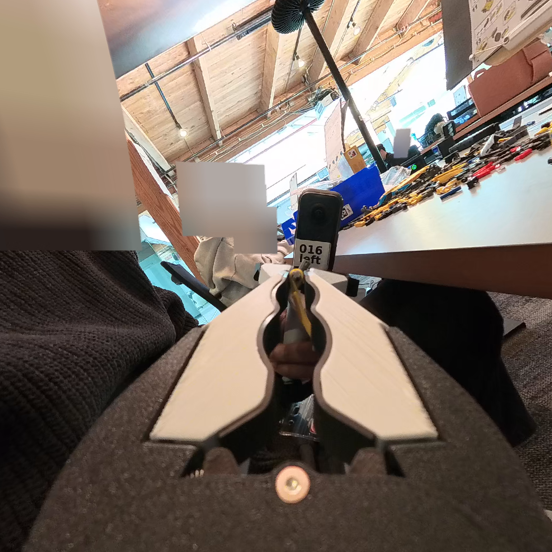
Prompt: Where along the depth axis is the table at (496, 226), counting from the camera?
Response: It's roughly 0.170 m from the lens.

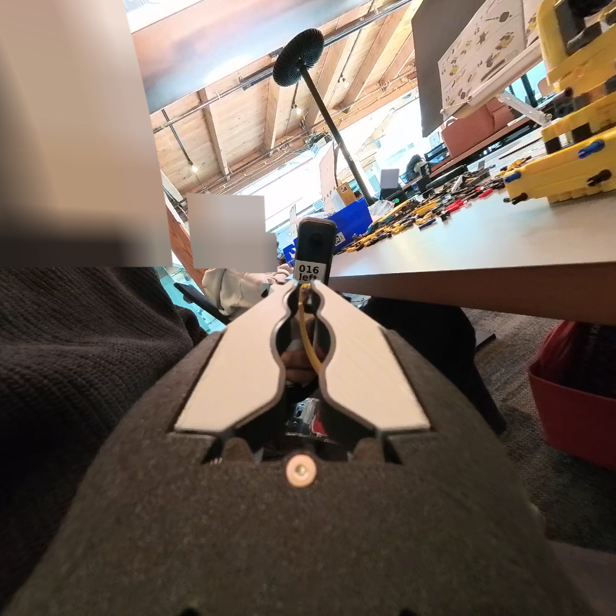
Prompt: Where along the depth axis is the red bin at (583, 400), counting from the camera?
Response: It's roughly 0.538 m from the lens.

